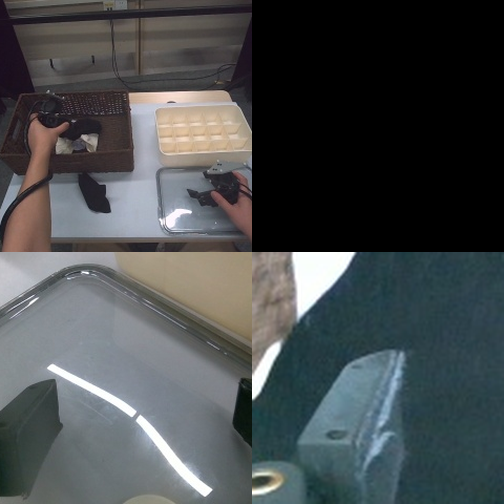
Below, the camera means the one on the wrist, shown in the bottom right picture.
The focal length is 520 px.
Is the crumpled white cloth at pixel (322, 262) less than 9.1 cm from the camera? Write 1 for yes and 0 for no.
0
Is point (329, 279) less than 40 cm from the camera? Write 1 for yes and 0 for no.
1
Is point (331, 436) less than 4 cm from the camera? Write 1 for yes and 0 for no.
0
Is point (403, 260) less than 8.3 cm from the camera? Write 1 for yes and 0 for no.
0
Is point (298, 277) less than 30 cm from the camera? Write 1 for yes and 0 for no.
1
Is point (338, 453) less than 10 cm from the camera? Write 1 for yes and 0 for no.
1
